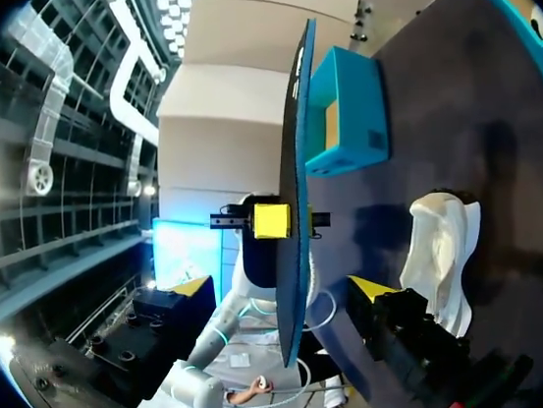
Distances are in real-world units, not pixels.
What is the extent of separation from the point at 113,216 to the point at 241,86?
608.5 centimetres

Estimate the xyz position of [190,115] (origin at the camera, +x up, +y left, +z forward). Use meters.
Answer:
(0.732, 0.685, 1.520)

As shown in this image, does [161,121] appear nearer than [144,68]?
Yes

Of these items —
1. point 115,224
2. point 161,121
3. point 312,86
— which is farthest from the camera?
point 115,224

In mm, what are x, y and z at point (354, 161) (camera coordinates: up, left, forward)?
(107, -209, 484)

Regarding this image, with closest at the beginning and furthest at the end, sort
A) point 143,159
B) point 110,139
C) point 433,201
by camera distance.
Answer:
1. point 433,201
2. point 110,139
3. point 143,159

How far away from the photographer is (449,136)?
0.806 feet

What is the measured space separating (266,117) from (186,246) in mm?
1305

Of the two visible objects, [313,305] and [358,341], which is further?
[313,305]

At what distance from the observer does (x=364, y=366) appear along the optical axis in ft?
1.252

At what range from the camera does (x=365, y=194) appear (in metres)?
0.513

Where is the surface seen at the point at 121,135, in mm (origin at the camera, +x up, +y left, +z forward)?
(2081, 4622, 4851)

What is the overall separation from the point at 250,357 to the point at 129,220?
7054 millimetres

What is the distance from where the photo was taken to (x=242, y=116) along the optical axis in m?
1.608

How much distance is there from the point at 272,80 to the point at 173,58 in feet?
18.028

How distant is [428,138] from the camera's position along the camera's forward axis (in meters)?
0.297

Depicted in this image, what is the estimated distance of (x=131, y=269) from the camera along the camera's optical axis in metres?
5.722

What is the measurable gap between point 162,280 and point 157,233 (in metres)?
0.454

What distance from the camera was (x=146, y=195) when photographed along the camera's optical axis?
615.5cm

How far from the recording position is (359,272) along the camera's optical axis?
0.504 metres

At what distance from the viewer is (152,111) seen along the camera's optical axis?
18.074 feet

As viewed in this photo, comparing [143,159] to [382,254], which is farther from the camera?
[143,159]

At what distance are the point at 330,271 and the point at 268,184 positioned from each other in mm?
1420
